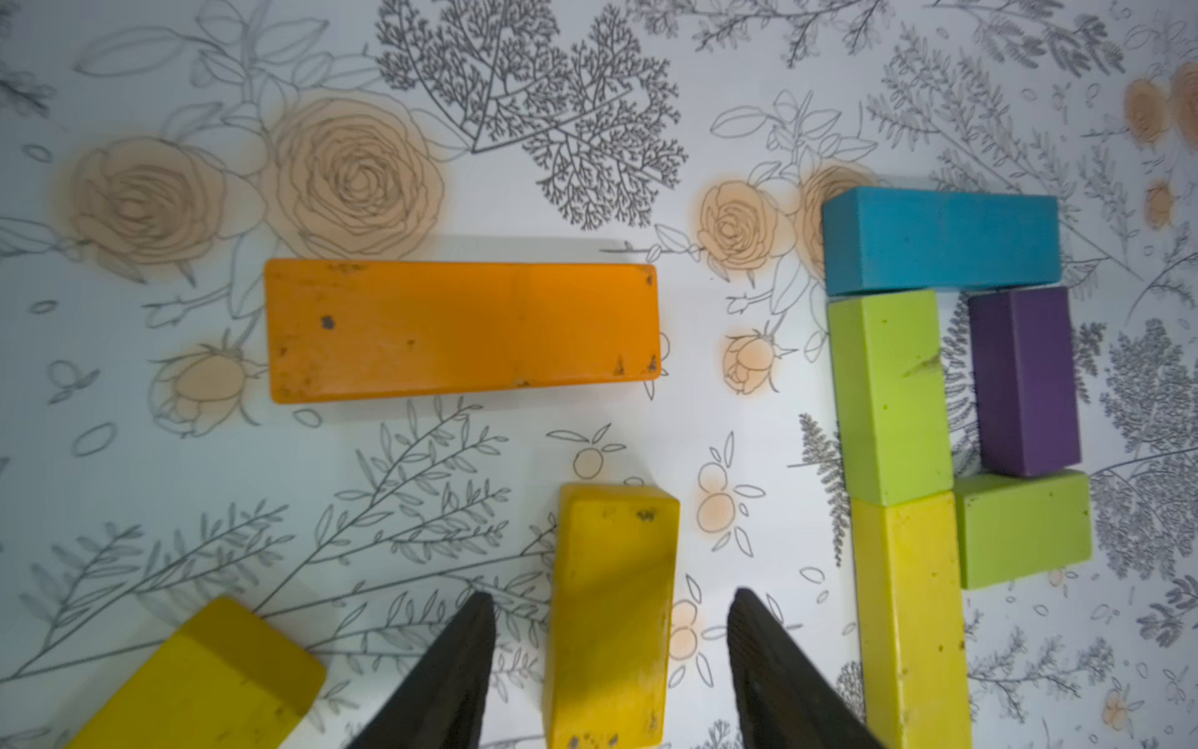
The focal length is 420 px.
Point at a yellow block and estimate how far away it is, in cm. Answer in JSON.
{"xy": [612, 563], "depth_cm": 10.6}
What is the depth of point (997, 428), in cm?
15.1
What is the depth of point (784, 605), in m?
0.135
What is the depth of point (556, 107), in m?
0.116
